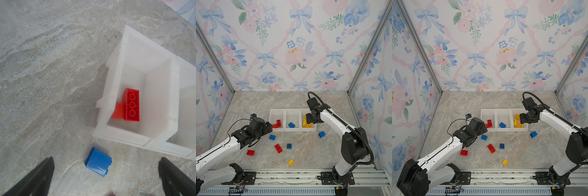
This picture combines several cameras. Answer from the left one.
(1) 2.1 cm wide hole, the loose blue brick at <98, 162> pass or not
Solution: No.
